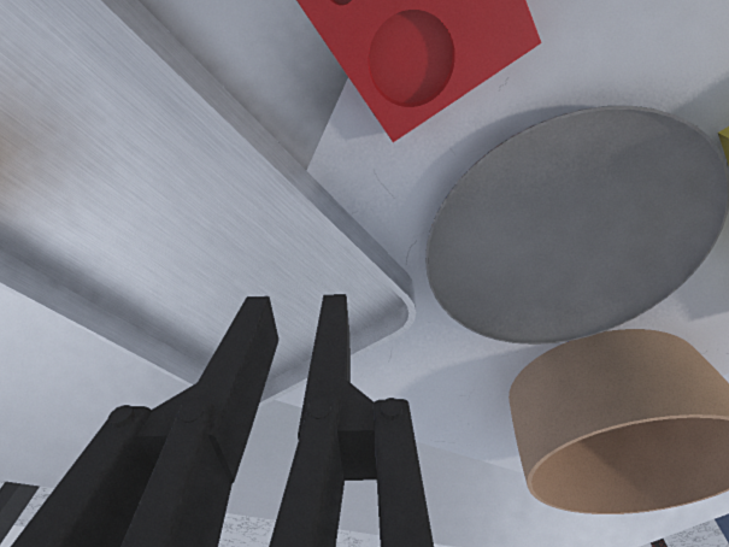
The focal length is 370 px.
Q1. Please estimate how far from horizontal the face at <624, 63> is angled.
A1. 0°

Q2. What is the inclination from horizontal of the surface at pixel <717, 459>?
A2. 88°

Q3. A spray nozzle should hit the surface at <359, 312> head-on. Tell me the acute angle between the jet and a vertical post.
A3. 0°

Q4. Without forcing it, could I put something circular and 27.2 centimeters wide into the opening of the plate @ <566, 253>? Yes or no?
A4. no

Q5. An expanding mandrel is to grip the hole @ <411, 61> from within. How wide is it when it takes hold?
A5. 2.9 centimeters

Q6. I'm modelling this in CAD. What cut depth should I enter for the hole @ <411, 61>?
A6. 0.6 centimeters

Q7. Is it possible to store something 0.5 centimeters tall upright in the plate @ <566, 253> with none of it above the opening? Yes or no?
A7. yes

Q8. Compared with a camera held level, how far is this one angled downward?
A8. 50°

